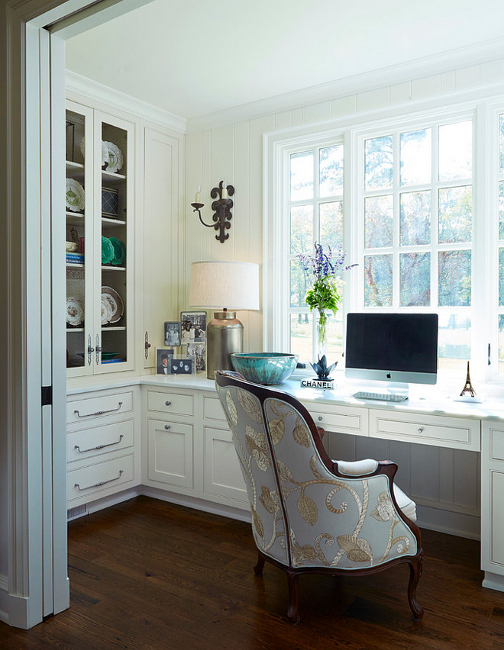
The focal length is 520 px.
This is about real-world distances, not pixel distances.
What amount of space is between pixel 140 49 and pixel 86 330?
167cm

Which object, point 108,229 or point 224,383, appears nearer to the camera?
point 224,383

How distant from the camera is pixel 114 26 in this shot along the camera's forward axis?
8.59 ft

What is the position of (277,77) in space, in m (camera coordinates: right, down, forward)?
(0.16, -1.51, 3.17)

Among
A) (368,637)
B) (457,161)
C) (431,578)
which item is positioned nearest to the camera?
(368,637)

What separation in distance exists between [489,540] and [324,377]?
1.19 metres

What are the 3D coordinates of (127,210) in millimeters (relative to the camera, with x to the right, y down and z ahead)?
(-842, -770, 3498)

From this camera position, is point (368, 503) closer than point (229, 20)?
Yes

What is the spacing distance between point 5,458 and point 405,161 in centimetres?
267

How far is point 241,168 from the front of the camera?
369 cm

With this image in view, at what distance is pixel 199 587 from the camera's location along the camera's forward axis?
7.64ft

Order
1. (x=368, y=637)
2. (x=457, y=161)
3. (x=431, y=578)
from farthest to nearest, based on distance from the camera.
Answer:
(x=457, y=161) > (x=431, y=578) > (x=368, y=637)

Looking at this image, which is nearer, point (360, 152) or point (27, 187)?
point (27, 187)

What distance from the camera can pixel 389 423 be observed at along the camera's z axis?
2512 millimetres

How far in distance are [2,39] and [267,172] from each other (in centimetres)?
186

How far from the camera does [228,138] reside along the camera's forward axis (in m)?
3.74

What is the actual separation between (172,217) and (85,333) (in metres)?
1.14

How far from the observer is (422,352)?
108 inches

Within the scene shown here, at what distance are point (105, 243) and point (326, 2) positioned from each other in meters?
1.90

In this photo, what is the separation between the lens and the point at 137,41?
9.09 ft

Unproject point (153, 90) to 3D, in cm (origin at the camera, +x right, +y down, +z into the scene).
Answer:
(-64, -153, 338)

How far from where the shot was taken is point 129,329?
140 inches

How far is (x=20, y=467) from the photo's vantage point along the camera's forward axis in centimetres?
201
